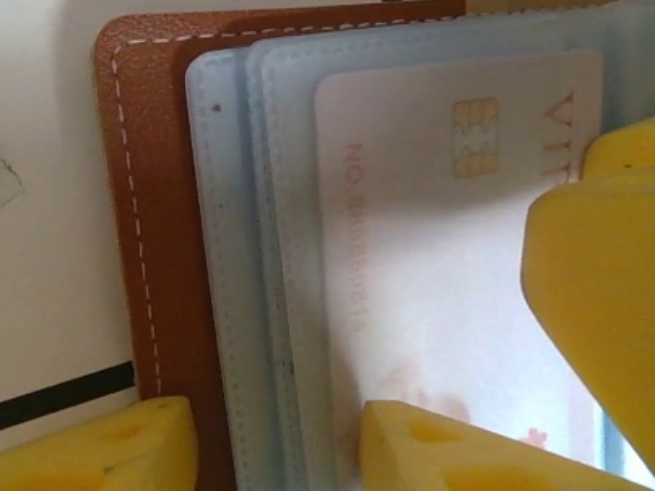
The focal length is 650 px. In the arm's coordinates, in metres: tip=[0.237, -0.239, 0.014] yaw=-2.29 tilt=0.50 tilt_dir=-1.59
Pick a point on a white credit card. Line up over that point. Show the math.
White credit card: at (431, 241)
Where the gripper would land: (274, 429)
Error right in the image ≈ 0.022 m
Error up in the image ≈ 0.028 m
Image right, in the arm's axes = (cos(yaw), sin(yaw)) = (cos(-2.29), sin(-2.29)) = (-0.659, -0.752)
Image up, in the arm's axes = (-sin(yaw), cos(yaw)) = (0.752, -0.659)
Move = error right × image right + error up × image up = 0.022 × (-0.659, -0.752) + 0.028 × (0.752, -0.659) = (0.007, -0.035) m
New position = tip + move = (0.237, -0.239) + (0.007, -0.035) = (0.244, -0.274) m
Distance to move = √(0.007² + (-0.035)²) = 0.036 m
Lined up before the move (within 0.02 m)? 0.036 ≥ 0.02, so no
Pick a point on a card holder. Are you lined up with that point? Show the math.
Card holder: at (151, 208)
Where the gripper would land: (274, 429)
Error right in the image ≈ -0.016 m
Error up in the image ≈ 0.033 m
Image right, in the arm's axes = (cos(yaw), sin(yaw)) = (cos(-2.29), sin(-2.29)) = (-0.659, -0.752)
Image up, in the arm's axes = (-sin(yaw), cos(yaw)) = (0.752, -0.659)
Move = error right × image right + error up × image up = -0.016 × (-0.659, -0.752) + 0.033 × (0.752, -0.659) = (0.035, -0.010) m
New position = tip + move = (0.237, -0.239) + (0.035, -0.010) = (0.272, -0.249) m
Distance to move = √(0.035² + (-0.010)²) = 0.036 m
Lined up (within 0.02 m)? 0.036 ≥ 0.02, so no
